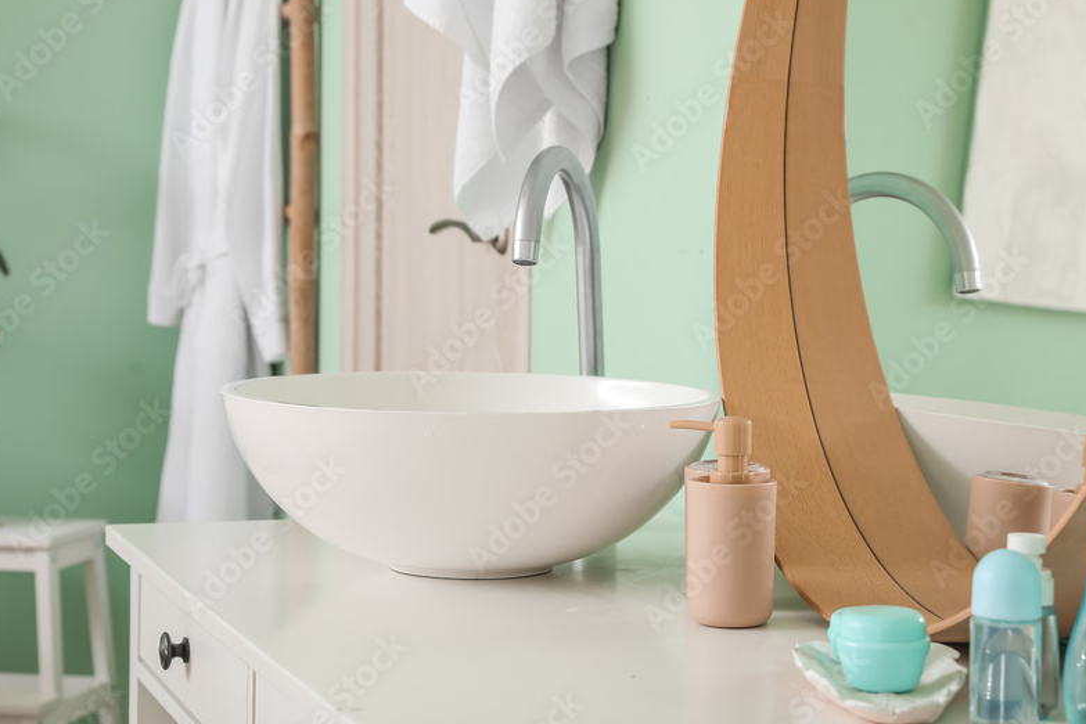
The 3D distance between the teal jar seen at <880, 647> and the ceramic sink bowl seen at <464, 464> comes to 0.40 m.
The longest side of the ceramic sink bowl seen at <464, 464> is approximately 0.38 m.
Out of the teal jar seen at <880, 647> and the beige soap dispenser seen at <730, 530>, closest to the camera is the teal jar.
